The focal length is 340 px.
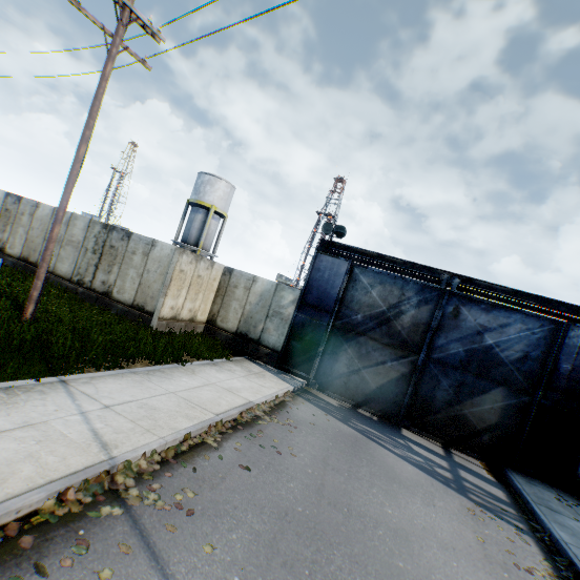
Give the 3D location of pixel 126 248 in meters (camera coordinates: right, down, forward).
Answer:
(-6.81, -1.68, 14.16)

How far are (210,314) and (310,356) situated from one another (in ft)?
17.5

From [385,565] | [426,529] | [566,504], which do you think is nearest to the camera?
[385,565]

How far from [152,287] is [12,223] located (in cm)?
940

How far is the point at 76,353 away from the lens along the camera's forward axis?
8.22m

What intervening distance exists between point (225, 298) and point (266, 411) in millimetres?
7545

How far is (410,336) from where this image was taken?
13.2m

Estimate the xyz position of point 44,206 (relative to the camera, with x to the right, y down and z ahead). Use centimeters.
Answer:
(-1160, -389, 1616)

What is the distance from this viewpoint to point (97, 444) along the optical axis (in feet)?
16.7

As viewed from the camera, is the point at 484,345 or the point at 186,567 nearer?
the point at 186,567

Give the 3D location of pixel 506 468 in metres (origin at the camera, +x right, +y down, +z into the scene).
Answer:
(7.52, 6.20, 11.34)

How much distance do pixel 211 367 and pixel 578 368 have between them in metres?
12.5

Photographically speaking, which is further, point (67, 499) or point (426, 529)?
point (426, 529)

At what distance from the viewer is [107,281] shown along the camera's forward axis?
46.8 ft

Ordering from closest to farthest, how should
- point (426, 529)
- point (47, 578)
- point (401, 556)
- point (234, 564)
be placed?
1. point (47, 578)
2. point (234, 564)
3. point (401, 556)
4. point (426, 529)

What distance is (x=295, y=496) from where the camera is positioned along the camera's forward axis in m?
5.83

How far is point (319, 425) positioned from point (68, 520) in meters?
7.19

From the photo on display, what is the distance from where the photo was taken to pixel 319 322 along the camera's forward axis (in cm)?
1438

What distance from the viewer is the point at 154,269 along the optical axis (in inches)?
533

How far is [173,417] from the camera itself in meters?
6.85

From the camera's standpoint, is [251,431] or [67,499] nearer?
[67,499]

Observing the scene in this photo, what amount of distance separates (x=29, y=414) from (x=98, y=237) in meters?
11.2

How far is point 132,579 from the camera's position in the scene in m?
3.37
